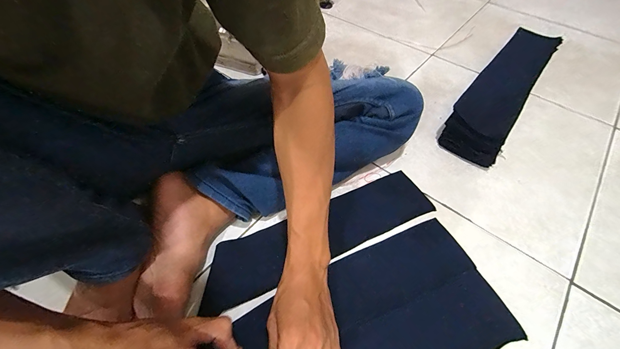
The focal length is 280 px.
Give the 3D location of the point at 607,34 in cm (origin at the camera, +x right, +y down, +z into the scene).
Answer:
(78.4, -36.8, 74.8)

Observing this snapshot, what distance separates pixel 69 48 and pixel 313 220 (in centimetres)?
26.3

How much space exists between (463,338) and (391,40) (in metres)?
0.704

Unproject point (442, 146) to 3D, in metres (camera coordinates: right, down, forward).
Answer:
(0.253, -0.054, 0.542)

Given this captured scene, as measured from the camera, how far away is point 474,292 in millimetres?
379

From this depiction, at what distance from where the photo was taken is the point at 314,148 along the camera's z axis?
33.0cm

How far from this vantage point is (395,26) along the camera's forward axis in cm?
80.9

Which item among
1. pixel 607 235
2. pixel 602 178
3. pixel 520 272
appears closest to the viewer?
pixel 520 272

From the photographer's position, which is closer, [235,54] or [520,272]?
[520,272]

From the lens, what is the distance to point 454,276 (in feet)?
1.283

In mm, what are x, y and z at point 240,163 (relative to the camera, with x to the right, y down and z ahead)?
(-101, -15, 409)

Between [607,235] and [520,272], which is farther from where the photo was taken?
[607,235]

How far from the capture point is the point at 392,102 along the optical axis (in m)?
0.423

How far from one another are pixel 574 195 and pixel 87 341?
67.6 centimetres

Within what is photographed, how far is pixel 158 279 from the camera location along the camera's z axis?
13.42 inches

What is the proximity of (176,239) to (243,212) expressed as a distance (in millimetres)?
91

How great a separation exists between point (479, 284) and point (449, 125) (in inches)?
10.74

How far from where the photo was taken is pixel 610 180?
49.7cm

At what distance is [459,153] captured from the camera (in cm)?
52.3

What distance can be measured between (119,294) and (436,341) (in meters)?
0.390

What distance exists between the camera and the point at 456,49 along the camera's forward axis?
0.719m

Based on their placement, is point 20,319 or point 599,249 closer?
point 20,319

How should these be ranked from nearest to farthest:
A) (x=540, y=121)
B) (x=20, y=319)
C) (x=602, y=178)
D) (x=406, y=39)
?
1. (x=20, y=319)
2. (x=602, y=178)
3. (x=540, y=121)
4. (x=406, y=39)
